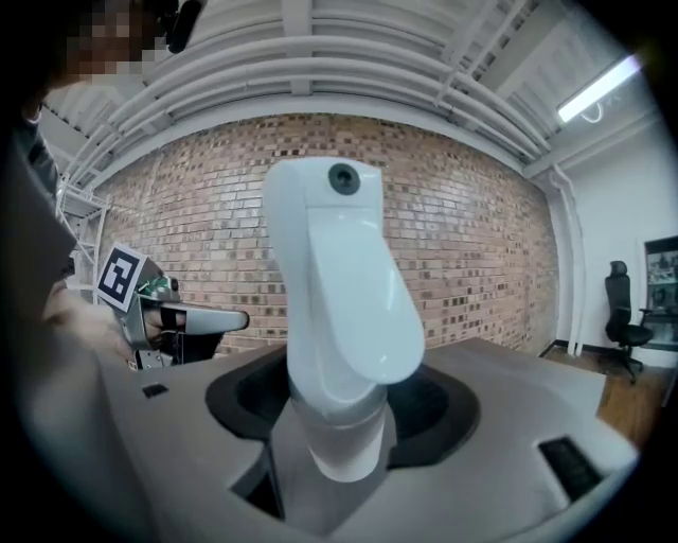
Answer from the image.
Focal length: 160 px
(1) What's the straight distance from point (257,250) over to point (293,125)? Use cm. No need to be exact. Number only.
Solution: 95
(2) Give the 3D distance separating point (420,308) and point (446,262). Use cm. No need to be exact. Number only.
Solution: 35
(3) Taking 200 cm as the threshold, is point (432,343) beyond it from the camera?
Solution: no
